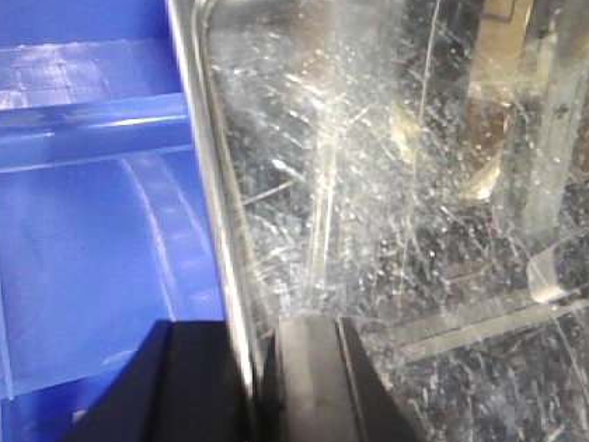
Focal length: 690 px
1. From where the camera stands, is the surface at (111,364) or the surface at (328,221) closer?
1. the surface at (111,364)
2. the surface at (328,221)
2
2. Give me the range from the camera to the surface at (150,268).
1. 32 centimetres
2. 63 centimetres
1
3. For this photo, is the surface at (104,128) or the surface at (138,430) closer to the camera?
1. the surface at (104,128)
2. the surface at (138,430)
2
